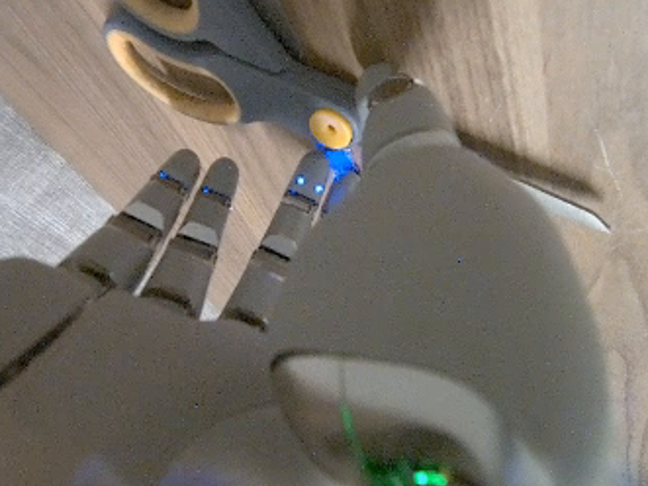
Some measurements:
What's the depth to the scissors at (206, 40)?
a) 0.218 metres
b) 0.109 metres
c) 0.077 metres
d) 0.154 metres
d
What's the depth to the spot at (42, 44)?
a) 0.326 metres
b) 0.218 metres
b
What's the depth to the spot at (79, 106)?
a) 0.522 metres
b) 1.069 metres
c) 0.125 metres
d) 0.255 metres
d
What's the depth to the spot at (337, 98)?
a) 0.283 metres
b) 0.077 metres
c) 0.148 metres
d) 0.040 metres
c
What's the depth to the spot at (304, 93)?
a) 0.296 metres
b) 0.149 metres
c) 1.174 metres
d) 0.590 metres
b
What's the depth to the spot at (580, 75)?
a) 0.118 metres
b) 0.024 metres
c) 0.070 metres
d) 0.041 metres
a
